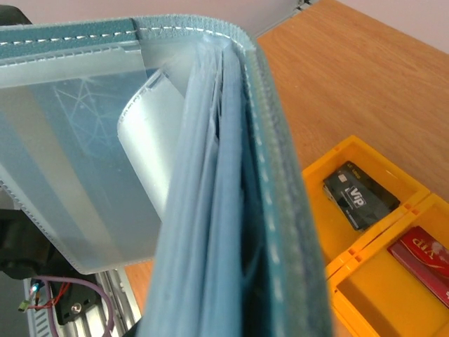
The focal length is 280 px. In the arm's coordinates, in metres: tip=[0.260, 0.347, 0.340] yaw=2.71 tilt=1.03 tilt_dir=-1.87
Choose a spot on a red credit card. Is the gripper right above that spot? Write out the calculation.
Red credit card: pixel (424, 263)
Going straight down, the gripper lands at: (277, 320)
Offset right in the picture ~ 0.190 m
Offset up in the picture ~ 0.060 m
Picture right, in the arm's axes = (cos(yaw), sin(yaw)) = (cos(2.71), sin(2.71)) = (-0.908, 0.418)
Picture up, in the arm's axes = (-sin(yaw), cos(yaw)) = (-0.418, -0.908)
Move = offset right * picture right + offset up * picture up = 0.190 * (-0.908, 0.418) + 0.060 * (-0.418, -0.908) = (-0.198, 0.025) m
New position = tip + move = (0.260, 0.347) + (-0.198, 0.025) = (0.062, 0.372) m
Length of the move = sqrt((-0.198)**2 + 0.025**2) = 0.200 m
Lined up (within 0.02 m)? 0.200 >= 0.02, so no
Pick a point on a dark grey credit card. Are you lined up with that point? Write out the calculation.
Dark grey credit card: pixel (361, 196)
Going straight down, the gripper lands at: (277, 320)
Offset right in the picture ~ 0.132 m
Offset up in the picture ~ 0.148 m
Picture right, in the arm's axes = (cos(yaw), sin(yaw)) = (cos(2.71), sin(2.71)) = (-0.908, 0.418)
Picture up, in the arm's axes = (-sin(yaw), cos(yaw)) = (-0.418, -0.908)
Move = offset right * picture right + offset up * picture up = 0.132 * (-0.908, 0.418) + 0.148 * (-0.418, -0.908) = (-0.182, -0.079) m
New position = tip + move = (0.260, 0.347) + (-0.182, -0.079) = (0.078, 0.268) m
Length of the move = sqrt((-0.182)**2 + (-0.079)**2) = 0.198 m
Lined up (within 0.02 m)? 0.198 >= 0.02, so no
